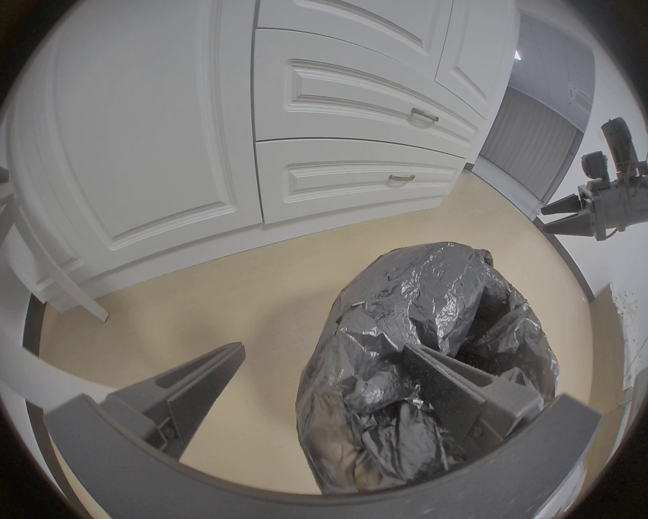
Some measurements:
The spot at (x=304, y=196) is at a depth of 15.0 inches.
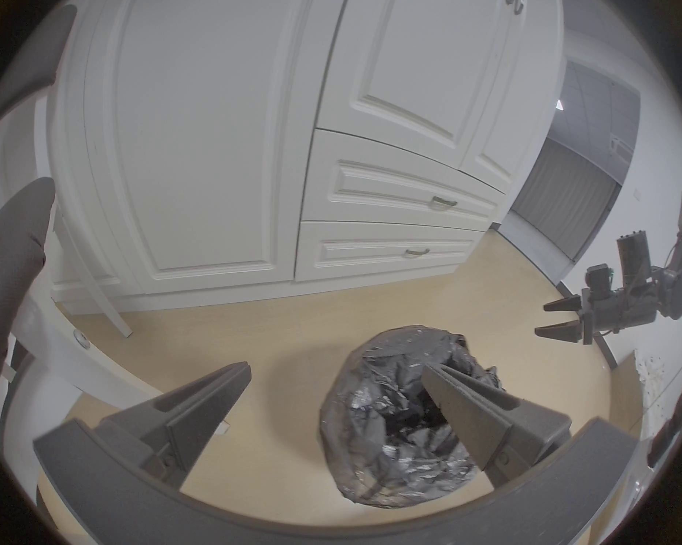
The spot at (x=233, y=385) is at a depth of 3.0 inches.
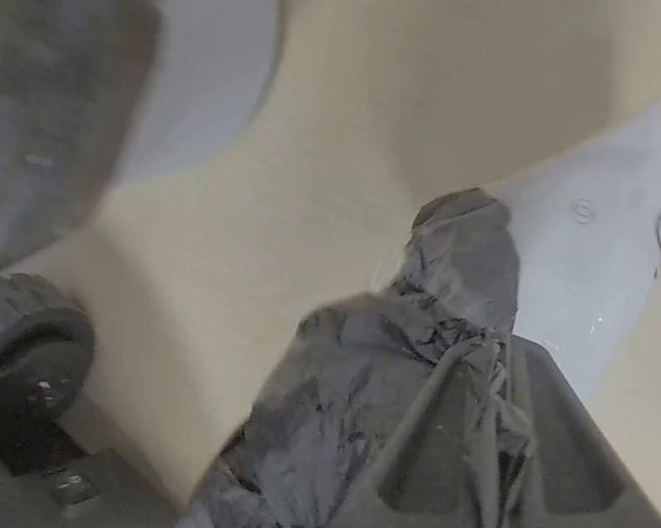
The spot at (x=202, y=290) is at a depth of 13.1 inches.
